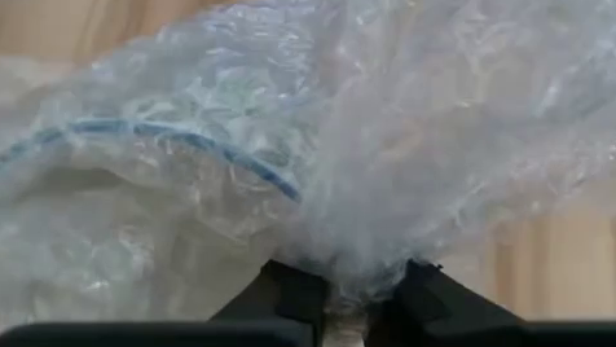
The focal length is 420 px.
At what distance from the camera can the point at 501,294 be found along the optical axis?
20.8cm

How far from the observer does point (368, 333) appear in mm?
82

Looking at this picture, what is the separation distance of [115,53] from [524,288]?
25.7cm

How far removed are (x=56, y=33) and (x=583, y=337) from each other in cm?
29.6

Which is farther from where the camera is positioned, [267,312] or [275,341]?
[267,312]

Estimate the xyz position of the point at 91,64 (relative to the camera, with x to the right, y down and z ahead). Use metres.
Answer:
(-0.127, -0.064, 0.242)

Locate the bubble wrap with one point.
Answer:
[341,271]

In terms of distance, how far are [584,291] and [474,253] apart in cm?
5.7

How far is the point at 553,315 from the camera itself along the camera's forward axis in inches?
8.12

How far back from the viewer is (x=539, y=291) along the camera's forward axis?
21.0cm

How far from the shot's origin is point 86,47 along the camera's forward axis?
0.813 ft

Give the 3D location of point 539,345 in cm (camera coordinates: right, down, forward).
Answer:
(1.9, 1.4, 3.5)

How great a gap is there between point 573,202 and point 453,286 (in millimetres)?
196

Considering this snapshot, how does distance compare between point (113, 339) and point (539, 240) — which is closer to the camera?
point (113, 339)

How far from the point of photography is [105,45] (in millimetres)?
248

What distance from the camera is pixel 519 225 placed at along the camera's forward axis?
0.723 ft

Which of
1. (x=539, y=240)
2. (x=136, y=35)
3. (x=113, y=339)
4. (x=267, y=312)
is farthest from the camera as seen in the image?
(x=136, y=35)

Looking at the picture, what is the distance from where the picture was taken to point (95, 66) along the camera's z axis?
23.8cm
